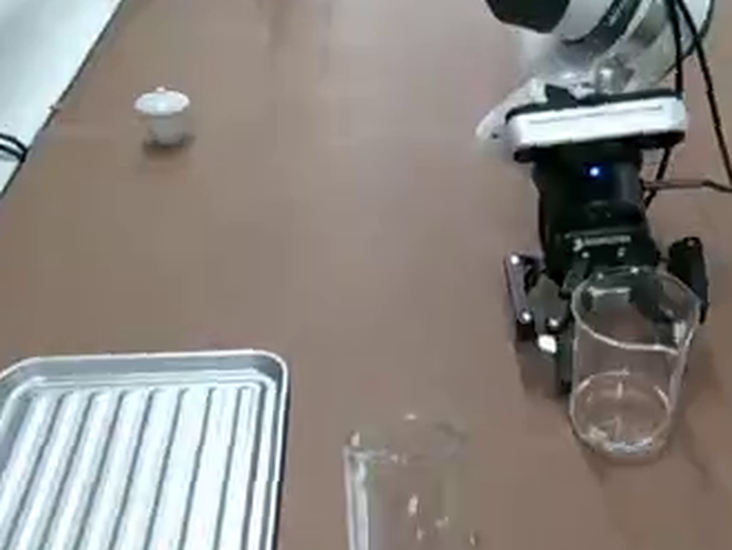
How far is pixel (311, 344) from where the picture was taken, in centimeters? 64.1cm
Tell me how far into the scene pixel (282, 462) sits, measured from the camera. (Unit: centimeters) 54.9cm
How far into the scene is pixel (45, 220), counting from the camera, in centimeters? 79.5cm
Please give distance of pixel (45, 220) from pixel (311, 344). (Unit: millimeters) 300mm
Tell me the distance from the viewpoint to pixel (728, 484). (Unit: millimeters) 513mm
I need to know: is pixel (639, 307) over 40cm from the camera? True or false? True
